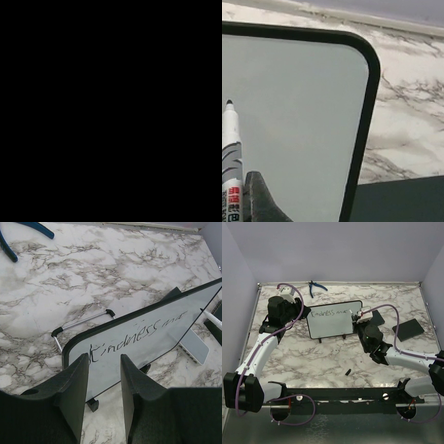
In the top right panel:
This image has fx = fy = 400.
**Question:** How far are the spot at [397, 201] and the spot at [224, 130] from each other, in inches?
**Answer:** ~9.0 in

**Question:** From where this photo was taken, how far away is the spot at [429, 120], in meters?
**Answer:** ~0.472 m

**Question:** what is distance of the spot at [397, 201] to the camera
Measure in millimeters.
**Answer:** ~362 mm

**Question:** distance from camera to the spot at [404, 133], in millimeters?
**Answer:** ~454 mm

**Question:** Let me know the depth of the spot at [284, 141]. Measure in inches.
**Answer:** ~8.7 in

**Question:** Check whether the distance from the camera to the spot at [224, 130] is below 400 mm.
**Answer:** Yep

